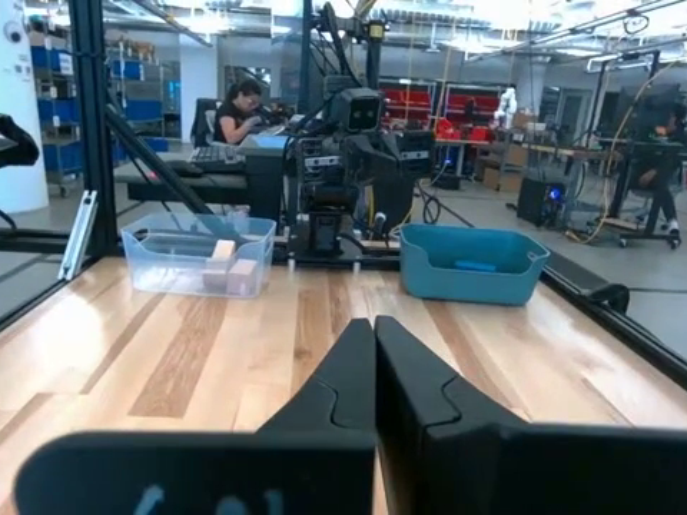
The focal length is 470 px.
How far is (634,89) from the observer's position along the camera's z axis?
453.7 cm

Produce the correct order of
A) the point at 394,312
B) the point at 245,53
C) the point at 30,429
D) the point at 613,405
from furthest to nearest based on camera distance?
the point at 245,53, the point at 394,312, the point at 613,405, the point at 30,429

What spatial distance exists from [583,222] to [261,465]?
203.18 inches

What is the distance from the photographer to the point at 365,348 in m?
0.089

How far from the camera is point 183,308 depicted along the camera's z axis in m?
0.574

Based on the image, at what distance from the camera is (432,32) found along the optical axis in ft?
14.672

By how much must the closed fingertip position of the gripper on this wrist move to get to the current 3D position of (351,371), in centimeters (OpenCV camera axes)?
(-0.4, -0.1, -3.2)

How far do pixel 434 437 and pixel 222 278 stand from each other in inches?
22.82

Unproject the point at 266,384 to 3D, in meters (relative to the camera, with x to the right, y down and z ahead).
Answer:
(-0.072, 0.119, 0.433)

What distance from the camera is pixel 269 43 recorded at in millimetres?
4149

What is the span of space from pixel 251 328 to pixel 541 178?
4585 millimetres

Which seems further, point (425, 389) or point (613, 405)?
point (613, 405)

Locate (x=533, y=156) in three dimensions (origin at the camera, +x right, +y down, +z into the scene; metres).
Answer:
(1.889, -1.010, 4.739)

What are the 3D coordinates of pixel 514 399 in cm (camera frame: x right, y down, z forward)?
(16.2, 13.5, 44.7)

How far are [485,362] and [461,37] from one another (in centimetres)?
468.5

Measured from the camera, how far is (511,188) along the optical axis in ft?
15.964

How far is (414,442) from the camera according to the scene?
71 millimetres

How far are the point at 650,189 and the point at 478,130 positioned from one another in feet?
5.532

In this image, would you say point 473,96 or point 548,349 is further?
point 473,96

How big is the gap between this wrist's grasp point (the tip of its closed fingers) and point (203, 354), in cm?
40.5

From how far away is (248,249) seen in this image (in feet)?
2.046

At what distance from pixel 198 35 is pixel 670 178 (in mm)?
4492

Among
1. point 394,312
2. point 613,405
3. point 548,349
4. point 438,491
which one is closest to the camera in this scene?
point 438,491

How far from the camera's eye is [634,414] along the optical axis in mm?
439

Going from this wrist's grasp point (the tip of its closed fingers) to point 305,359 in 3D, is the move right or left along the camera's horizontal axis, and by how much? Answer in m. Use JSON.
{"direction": "left", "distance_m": 0.046}

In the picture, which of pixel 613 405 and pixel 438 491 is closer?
pixel 438 491

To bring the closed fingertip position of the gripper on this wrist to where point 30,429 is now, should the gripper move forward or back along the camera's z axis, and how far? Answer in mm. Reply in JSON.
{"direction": "forward", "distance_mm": 236}
